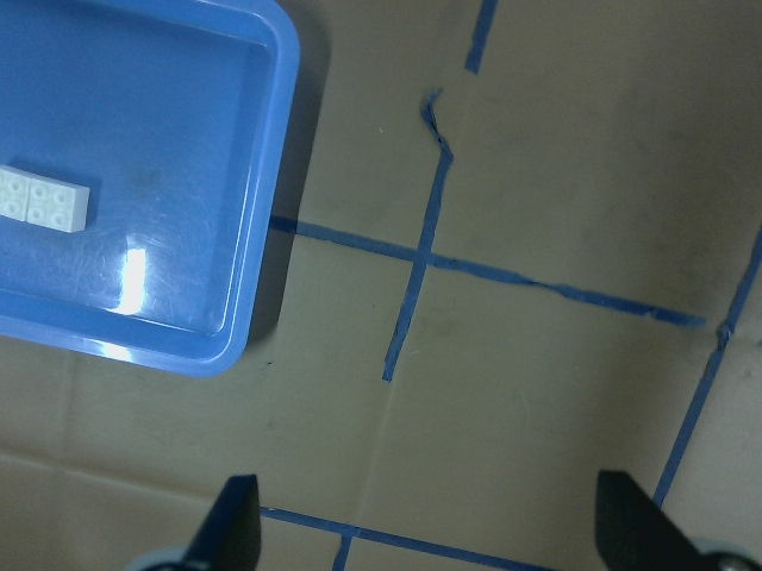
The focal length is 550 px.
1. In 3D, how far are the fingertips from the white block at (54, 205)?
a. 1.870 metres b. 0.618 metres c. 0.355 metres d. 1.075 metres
c
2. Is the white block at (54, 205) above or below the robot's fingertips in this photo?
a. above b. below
a
